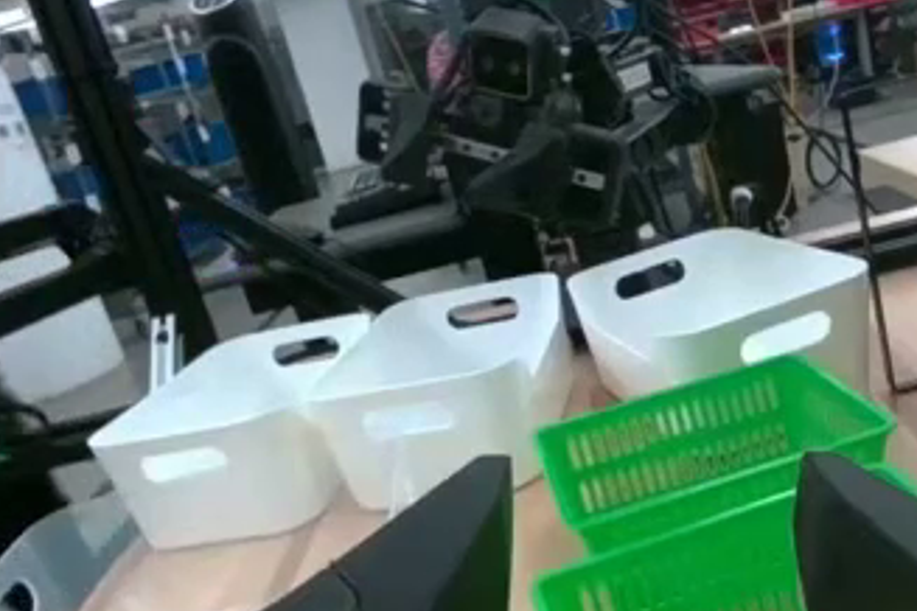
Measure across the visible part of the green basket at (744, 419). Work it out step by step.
Real size ≈ 16.2 cm
Edge pixels: (557, 494), (863, 400)
Apparent size = sqrt((863 - 557)^2 + (494 - 400)^2) = 320 px
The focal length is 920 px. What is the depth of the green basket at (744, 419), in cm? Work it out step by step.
Distance from the camera = focal length * real size / apparent size = 920 * 16.2 / 320 = 46.6 cm
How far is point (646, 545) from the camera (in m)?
0.356
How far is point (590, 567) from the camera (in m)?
0.351
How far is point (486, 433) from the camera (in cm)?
55.1
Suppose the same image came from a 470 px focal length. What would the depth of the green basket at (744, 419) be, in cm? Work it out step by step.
Distance from the camera = focal length * real size / apparent size = 470 * 16.2 / 320 = 23.8 cm
